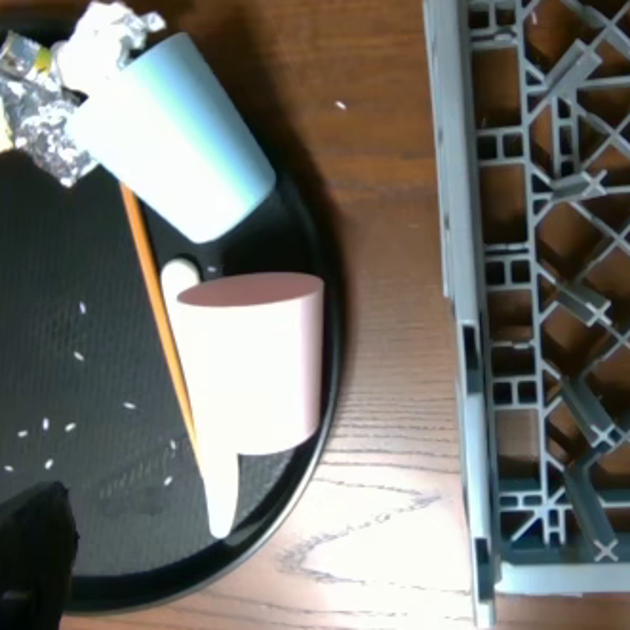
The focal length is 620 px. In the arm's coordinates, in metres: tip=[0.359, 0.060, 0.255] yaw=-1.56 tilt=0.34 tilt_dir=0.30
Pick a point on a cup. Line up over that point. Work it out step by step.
Cup: at (160, 128)
Where the gripper would land: (435, 318)
Error right in the image: about -0.129 m
Error up in the image: about 0.098 m
Image right, in the arm's axes = (cos(yaw), sin(yaw)) = (cos(-1.56), sin(-1.56)) = (0.011, -1.000)
Image up, in the arm's axes = (-sin(yaw), cos(yaw)) = (1.000, 0.011)
Move = error right * image right + error up * image up = -0.129 * (0.011, -1.000) + 0.098 * (1.000, 0.011) = (0.097, 0.130) m
New position = tip + move = (0.359, 0.060) + (0.097, 0.130) = (0.456, 0.190) m
Distance to move = sqrt(0.097^2 + 0.130^2) = 0.162 m
Lined up before the move (within 0.02 m)? 0.162 >= 0.02, so no
